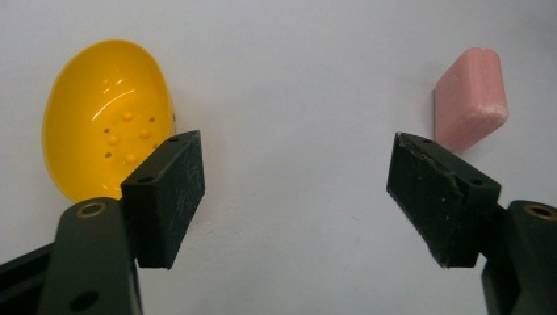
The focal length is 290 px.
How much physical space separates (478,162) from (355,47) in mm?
161

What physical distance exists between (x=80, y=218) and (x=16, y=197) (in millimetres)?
185

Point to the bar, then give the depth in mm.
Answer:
[470, 99], 213 mm

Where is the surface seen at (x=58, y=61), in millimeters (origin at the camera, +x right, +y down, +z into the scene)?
(-198, -87, 255)

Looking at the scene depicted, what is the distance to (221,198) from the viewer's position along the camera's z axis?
0.209m

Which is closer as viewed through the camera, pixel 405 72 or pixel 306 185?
pixel 306 185

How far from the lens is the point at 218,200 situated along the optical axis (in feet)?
0.683

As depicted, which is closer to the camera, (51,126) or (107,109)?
(51,126)

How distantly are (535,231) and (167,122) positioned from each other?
0.199 metres

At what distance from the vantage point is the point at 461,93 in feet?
0.735

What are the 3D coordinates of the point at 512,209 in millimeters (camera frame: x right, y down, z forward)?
(57, 13, 69)

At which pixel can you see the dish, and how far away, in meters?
(104, 118), 0.203 meters

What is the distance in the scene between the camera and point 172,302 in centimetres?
17.5

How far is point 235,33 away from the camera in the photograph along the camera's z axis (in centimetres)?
29.3

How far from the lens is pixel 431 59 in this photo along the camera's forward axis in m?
0.301

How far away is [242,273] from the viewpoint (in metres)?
0.186

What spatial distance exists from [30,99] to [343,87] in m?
0.270

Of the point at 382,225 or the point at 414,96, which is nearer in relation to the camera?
the point at 382,225

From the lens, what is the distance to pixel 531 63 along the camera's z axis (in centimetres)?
31.2
